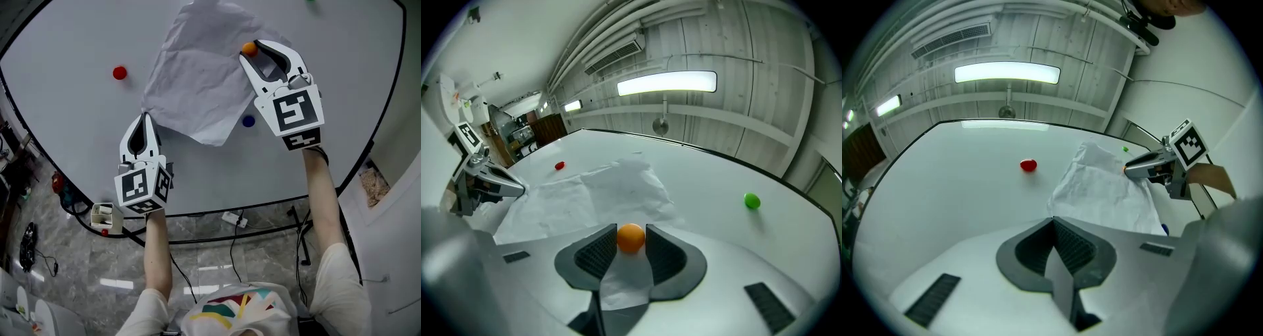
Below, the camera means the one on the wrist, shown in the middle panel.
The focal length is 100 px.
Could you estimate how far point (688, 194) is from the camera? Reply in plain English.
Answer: Point (688, 194) sits about 13.6 centimetres away.
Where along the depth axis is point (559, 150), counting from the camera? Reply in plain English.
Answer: About 35.8 centimetres.
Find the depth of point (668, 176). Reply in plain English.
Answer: Close to 17.2 centimetres.
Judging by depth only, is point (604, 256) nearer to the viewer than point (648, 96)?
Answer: Yes
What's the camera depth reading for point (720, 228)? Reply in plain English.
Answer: Maybe 8.8 centimetres.
